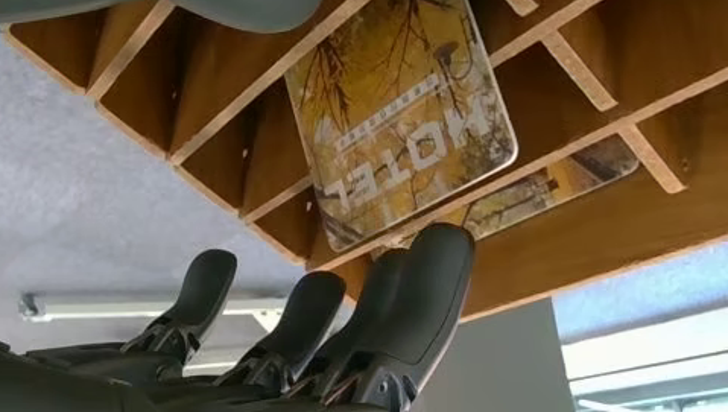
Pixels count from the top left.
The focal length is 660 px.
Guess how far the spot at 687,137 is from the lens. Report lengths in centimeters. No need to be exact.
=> 14 cm or so.
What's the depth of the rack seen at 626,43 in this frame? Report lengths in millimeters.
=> That's 128 mm.
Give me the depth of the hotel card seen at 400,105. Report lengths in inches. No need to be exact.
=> The depth is 5 in.
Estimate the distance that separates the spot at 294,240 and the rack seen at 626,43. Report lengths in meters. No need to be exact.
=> Roughly 0.10 m in a straight line.
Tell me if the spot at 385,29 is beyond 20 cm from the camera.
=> no
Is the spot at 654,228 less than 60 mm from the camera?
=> no
